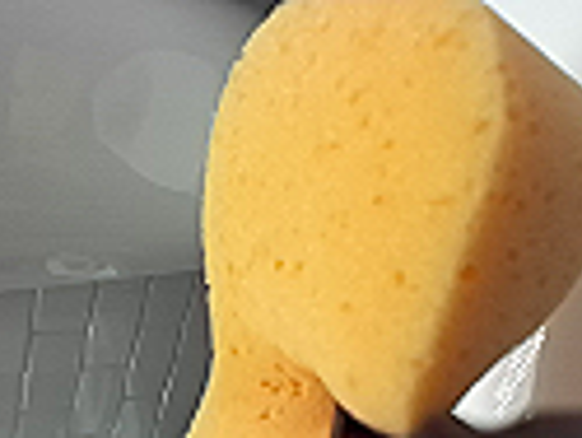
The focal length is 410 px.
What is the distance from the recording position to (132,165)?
0.433 metres

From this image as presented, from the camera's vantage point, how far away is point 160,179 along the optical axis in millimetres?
449

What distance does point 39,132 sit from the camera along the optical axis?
39.4 cm

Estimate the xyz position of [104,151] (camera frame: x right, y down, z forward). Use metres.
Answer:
(-0.187, -0.068, 0.419)

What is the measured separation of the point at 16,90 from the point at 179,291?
0.449 meters

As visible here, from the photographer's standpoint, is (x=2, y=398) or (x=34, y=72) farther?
(x=2, y=398)

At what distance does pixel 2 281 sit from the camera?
0.456m

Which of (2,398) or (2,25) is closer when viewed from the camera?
(2,25)

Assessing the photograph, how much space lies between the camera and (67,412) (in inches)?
28.81

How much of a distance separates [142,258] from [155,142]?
0.489ft

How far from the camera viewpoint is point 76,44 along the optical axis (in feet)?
1.241

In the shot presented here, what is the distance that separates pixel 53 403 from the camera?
28.03 inches

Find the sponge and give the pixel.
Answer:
(398,212)

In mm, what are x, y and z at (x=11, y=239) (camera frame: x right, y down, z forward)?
(-288, 22, 432)

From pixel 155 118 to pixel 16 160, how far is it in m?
0.134

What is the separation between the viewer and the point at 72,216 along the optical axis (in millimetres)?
438

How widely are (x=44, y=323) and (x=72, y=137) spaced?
1.281 feet

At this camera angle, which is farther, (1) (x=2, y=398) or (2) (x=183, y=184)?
(1) (x=2, y=398)
